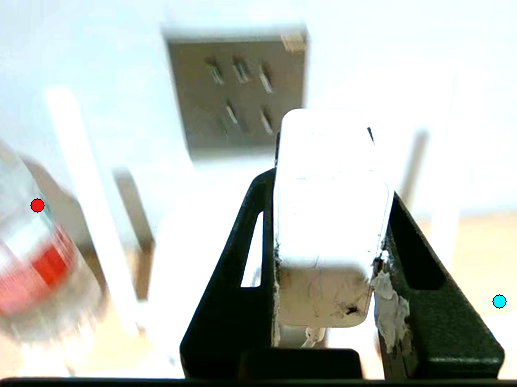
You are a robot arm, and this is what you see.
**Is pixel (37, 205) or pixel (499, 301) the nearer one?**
pixel (37, 205)

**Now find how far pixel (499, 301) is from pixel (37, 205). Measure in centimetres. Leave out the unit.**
36.3

